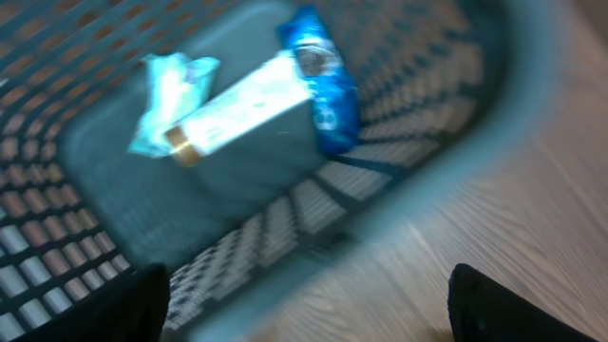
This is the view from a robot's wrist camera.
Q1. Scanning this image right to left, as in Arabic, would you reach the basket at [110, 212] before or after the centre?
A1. after

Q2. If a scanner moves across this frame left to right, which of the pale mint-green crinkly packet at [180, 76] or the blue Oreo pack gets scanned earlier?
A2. the pale mint-green crinkly packet

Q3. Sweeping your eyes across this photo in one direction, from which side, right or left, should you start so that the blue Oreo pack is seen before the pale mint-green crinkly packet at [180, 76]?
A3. right

